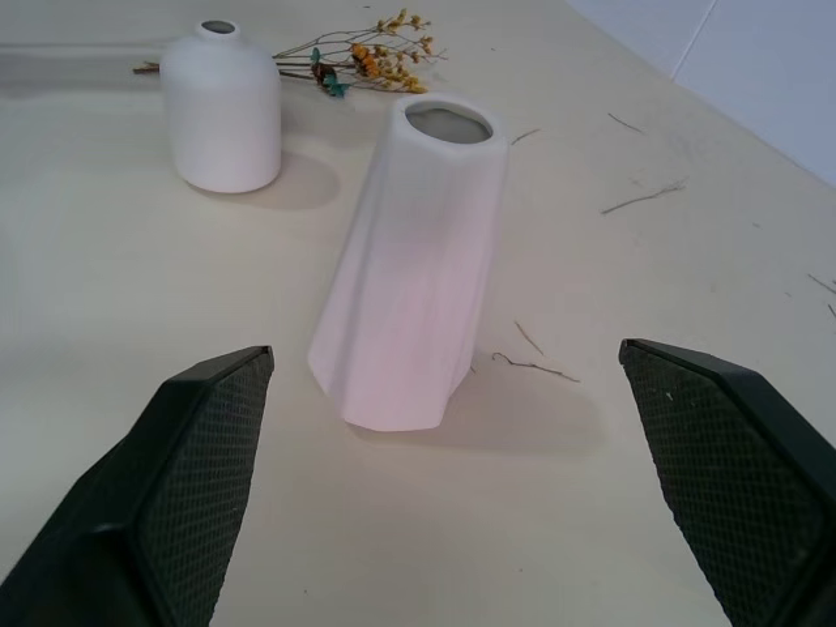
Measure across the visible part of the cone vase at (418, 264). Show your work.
Physical span ≈ 6.0 cm
Endpoints: (347, 242), (485, 286)
Span in the image = √((485 - 347)² + (286 - 242)²) = 145 px
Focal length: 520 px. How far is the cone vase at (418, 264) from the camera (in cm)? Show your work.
Distance = focal length · physical span / span in the image = 520 · 6.0 / 145 = 21.5 cm
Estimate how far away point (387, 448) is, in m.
0.248
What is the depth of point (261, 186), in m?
0.359
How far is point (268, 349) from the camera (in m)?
0.104
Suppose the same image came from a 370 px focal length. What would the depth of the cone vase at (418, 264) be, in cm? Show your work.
Distance = focal length · physical span / span in the image = 370 · 6.0 / 145 = 15.3 cm
